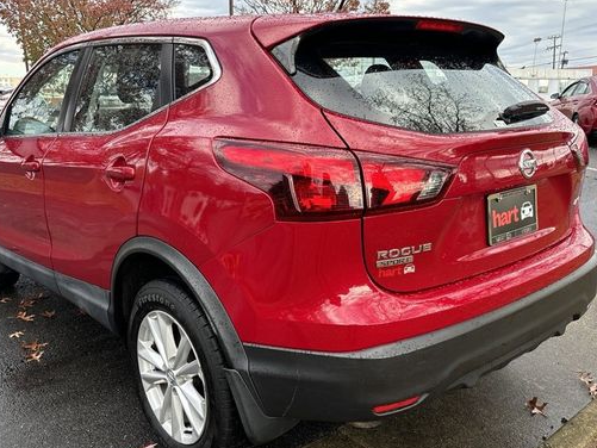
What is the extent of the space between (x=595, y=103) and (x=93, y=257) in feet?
40.6

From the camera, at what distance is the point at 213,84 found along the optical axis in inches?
91.6

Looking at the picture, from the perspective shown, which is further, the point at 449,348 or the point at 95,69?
the point at 95,69

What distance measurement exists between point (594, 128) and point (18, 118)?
1202cm

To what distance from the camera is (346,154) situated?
1.92 meters

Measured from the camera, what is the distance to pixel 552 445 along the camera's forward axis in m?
2.58

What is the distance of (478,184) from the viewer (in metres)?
2.11

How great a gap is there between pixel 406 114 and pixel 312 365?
2.97 ft

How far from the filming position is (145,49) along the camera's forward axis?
2.79 m

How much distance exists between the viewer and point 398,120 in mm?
2070

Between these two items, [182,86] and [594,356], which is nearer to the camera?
[182,86]

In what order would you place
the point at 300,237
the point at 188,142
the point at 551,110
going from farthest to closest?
the point at 551,110
the point at 188,142
the point at 300,237

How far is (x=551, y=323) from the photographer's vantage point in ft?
8.01

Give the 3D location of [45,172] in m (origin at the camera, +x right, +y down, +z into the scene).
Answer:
(-1.33, -0.27, 3.22)

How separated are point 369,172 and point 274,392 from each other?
2.62 feet

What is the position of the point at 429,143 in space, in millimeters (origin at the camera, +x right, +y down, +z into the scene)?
(427, -262, 2007)

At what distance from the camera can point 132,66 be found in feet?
9.34

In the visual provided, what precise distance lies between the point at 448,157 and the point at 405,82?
1.29ft

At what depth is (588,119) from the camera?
13.1 m

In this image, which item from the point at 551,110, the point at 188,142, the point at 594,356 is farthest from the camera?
the point at 594,356

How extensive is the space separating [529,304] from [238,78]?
137 cm

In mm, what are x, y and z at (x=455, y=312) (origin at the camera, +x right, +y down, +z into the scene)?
(530, 299, 2055)

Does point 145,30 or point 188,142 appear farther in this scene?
point 145,30
